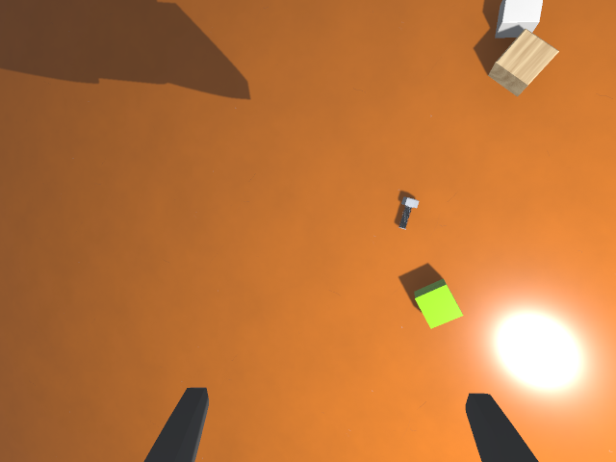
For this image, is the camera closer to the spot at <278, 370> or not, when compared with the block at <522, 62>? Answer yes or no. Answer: no
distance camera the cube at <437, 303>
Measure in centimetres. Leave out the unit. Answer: 37.8
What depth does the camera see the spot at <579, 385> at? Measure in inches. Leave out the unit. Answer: 14.8
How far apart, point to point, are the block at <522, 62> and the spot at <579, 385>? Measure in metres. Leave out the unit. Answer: 0.338
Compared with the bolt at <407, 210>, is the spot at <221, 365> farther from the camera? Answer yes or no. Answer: yes
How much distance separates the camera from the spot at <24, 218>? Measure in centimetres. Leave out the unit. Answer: 58.9
